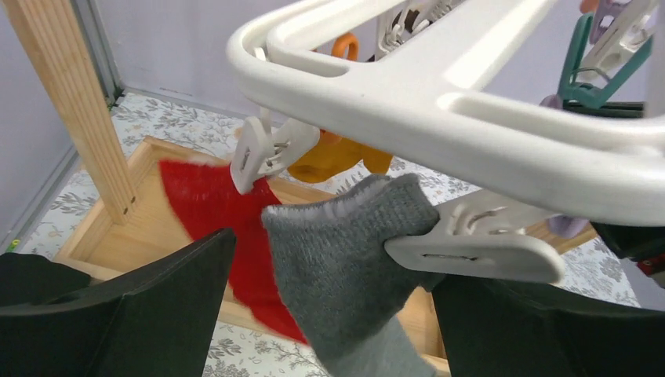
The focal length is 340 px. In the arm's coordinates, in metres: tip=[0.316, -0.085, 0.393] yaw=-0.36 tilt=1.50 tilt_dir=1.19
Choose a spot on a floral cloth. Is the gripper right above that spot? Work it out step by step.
Floral cloth: pixel (248, 353)
Where the gripper would land: (258, 369)
Gap right in the image ≈ -0.016 m
Gap up in the image ≈ 0.020 m
Image right, in the arm's axes = (cos(yaw), sin(yaw)) = (cos(-0.36), sin(-0.36)) = (0.936, -0.352)
Image up, in the arm's axes = (-sin(yaw), cos(yaw)) = (0.352, 0.936)
Move = gap right × image right + gap up × image up = -0.016 × (0.936, -0.352) + 0.020 × (0.352, 0.936) = (-0.008, 0.024) m
New position = tip + move = (0.316, -0.085) + (-0.008, 0.024) = (0.308, -0.061) m
Length of the move = √((-0.008)² + 0.024²) = 0.025 m
Lined up (within 0.02 m)? 0.025 ≥ 0.02, so no
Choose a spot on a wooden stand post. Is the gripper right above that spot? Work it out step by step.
Wooden stand post: pixel (42, 19)
Where the gripper would land: (258, 369)
Gap right in the image ≈ -0.220 m
Gap up in the image ≈ 0.194 m
Image right, in the arm's axes = (cos(yaw), sin(yaw)) = (cos(-0.36), sin(-0.36)) = (0.936, -0.352)
Image up, in the arm's axes = (-sin(yaw), cos(yaw)) = (0.352, 0.936)
Move = gap right × image right + gap up × image up = -0.220 × (0.936, -0.352) + 0.194 × (0.352, 0.936) = (-0.138, 0.259) m
New position = tip + move = (0.316, -0.085) + (-0.138, 0.259) = (0.178, 0.174) m
Length of the move = √((-0.138)² + 0.259²) = 0.293 m
Lined up (within 0.02 m)? 0.293 ≥ 0.02, so no
